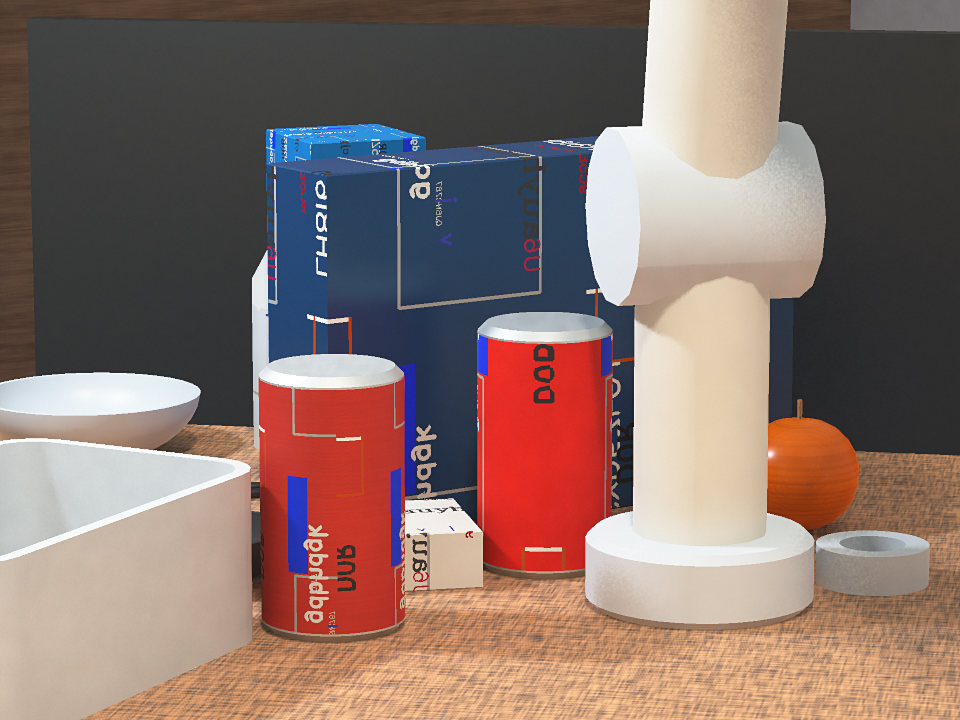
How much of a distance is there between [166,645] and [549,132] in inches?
32.13

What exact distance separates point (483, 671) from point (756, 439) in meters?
0.181

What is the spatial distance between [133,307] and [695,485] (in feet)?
2.663

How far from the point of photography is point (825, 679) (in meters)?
1.447

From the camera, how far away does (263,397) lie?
150.1 cm

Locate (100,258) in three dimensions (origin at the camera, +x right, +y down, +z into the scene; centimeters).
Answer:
(-25.8, -6.9, 226.6)

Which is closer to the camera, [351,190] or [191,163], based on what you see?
[351,190]

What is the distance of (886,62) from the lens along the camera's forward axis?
2139 mm

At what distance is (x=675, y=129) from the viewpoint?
1.502m

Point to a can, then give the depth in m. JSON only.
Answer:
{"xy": [543, 440], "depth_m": 1.603}

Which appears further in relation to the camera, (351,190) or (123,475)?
(351,190)

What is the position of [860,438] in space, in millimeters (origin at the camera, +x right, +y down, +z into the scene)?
(249, 51, 2186)

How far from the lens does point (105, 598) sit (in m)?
1.397

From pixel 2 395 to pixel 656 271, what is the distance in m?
0.556

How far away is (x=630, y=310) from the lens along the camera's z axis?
1754 mm

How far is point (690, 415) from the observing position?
60.20 inches

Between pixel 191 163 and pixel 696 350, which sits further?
pixel 191 163

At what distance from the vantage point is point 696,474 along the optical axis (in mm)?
1533

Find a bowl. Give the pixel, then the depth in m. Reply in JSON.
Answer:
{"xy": [97, 399], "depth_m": 1.957}
